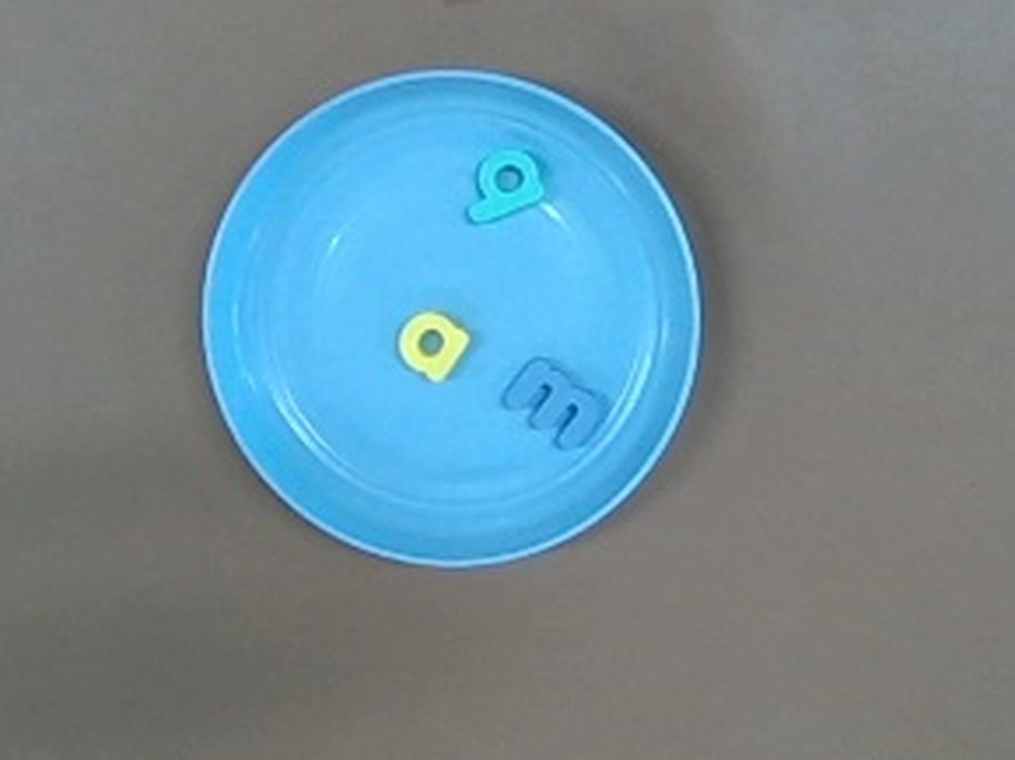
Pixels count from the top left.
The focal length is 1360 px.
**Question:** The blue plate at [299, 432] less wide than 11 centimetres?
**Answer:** no

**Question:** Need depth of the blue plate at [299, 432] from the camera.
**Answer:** 557 millimetres

